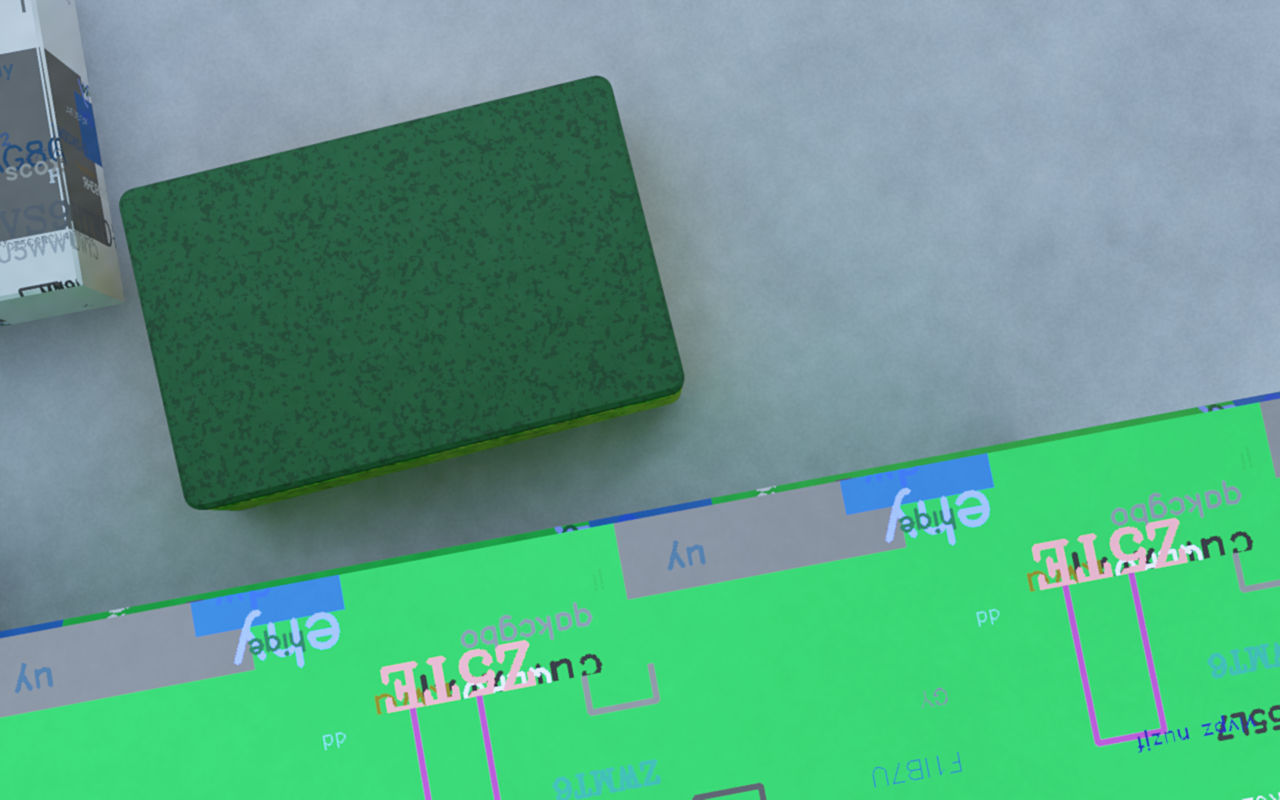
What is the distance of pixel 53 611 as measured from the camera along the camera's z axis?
33.5cm

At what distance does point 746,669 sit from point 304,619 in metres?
0.050

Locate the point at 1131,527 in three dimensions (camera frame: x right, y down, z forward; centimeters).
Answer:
(5.6, 1.4, 17.3)

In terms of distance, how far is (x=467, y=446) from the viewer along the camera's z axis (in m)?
0.314

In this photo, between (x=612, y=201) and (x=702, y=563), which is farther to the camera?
(x=612, y=201)

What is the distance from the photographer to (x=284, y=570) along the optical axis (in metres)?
0.335

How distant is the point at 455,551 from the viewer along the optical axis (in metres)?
0.173

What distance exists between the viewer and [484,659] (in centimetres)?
17.2

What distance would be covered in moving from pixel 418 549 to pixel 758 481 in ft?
0.250

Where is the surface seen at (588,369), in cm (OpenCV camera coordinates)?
(-1.0, -0.6, 30.7)

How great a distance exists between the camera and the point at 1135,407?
0.337 m

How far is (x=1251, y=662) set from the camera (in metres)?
0.171

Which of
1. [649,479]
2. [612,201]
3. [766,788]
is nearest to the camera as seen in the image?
[766,788]

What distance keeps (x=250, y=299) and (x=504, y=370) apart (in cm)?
5.3

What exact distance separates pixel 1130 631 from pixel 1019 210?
0.606 feet

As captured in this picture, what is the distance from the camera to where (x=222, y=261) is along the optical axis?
309mm

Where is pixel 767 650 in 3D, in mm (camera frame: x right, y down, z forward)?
(14, 28, 172)

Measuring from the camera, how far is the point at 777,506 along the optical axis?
0.567 feet

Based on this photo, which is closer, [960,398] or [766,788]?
[766,788]

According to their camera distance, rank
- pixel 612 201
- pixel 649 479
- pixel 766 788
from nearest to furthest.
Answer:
1. pixel 766 788
2. pixel 612 201
3. pixel 649 479

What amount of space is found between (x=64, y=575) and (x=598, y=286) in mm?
136

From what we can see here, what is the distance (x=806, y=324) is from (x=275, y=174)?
11.8 cm
